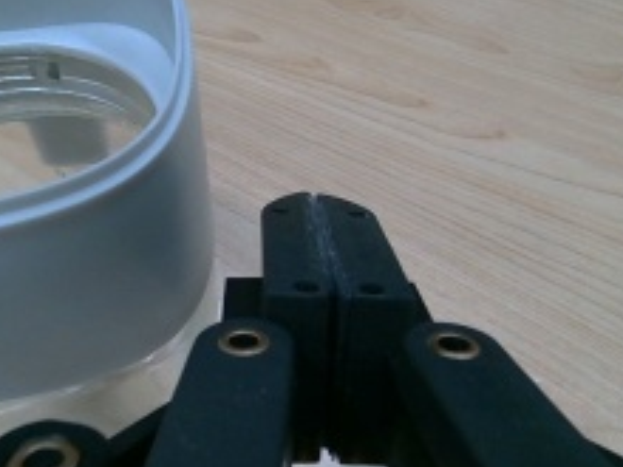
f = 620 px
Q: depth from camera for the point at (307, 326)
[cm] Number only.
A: 8.1
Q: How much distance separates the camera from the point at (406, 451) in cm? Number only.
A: 7.6
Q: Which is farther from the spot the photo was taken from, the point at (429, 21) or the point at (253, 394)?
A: point at (429, 21)
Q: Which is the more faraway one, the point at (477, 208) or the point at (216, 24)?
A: point at (216, 24)
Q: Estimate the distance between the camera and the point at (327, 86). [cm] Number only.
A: 26.3
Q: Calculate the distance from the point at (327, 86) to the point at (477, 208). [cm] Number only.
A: 8.6
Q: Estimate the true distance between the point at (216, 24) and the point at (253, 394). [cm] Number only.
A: 26.1
